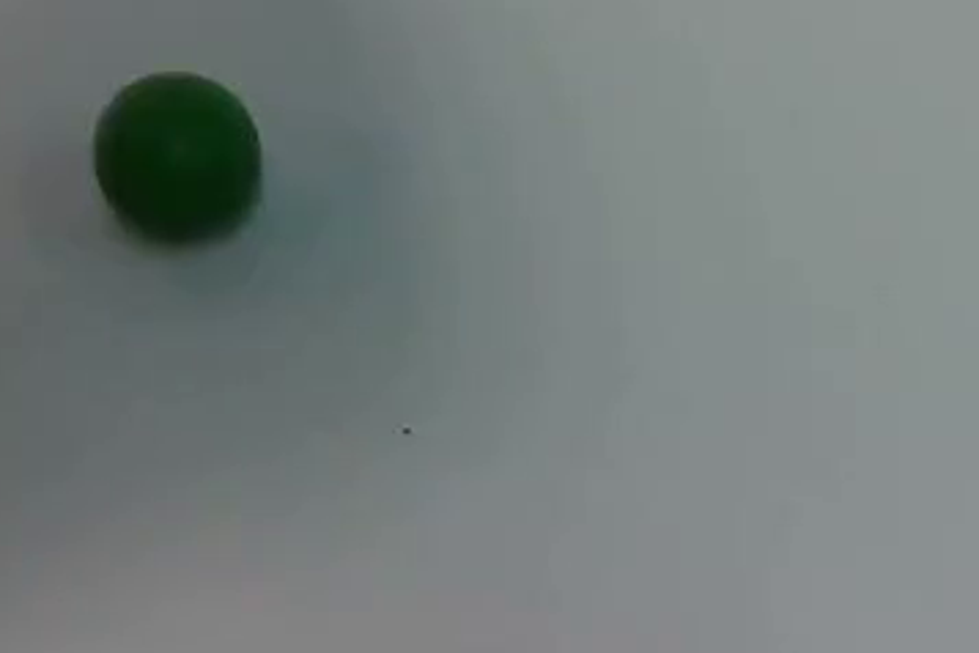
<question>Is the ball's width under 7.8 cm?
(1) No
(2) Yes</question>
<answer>(2)</answer>
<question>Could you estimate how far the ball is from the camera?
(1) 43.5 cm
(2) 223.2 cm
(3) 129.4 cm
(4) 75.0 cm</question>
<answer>(1)</answer>
